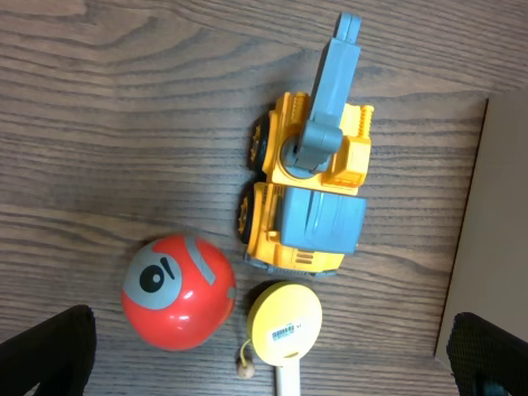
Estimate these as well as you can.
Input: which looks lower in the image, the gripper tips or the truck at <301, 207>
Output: In the image, the gripper tips appear lower than the truck at <301, 207>.
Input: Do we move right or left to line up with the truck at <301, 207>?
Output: Pretty sure it's right.
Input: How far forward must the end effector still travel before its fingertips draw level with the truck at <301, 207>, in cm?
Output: Still 7.6 cm.
